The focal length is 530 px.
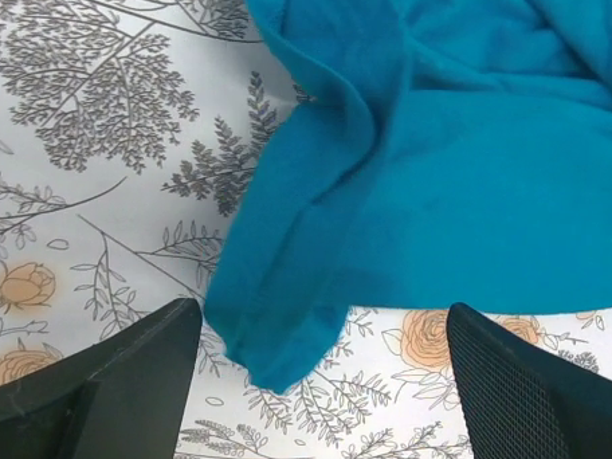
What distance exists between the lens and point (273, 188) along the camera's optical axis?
0.181 metres

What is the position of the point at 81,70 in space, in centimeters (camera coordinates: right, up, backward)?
(-7.6, 5.3, -18.1)

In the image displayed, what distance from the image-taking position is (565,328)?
257 mm

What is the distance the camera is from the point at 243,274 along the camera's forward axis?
0.188 metres

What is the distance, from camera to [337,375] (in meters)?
0.236

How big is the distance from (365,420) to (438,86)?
0.507 ft

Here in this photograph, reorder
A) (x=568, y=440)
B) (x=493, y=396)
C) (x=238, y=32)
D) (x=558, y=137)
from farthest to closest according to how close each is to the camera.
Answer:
(x=558, y=137)
(x=238, y=32)
(x=493, y=396)
(x=568, y=440)

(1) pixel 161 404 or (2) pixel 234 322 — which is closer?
(1) pixel 161 404

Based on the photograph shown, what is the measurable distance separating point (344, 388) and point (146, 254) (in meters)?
0.107

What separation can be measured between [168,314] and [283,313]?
7.3 centimetres

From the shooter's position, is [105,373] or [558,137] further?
[558,137]

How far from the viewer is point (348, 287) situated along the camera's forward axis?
0.210 metres

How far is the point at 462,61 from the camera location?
0.202 metres

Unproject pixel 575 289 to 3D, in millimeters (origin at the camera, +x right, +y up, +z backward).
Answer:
(125, -28, -239)

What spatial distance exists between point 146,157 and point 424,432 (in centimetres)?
18.4

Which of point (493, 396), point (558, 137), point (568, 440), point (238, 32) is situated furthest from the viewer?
point (558, 137)

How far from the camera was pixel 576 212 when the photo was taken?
225 millimetres

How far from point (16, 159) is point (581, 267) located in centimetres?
23.5

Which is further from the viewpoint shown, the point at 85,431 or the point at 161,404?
the point at 161,404

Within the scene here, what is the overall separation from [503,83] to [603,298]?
0.119 metres

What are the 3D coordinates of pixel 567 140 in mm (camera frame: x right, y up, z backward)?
(107, 37, -213)

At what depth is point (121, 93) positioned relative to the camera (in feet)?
0.609

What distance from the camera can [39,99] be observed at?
0.181 metres
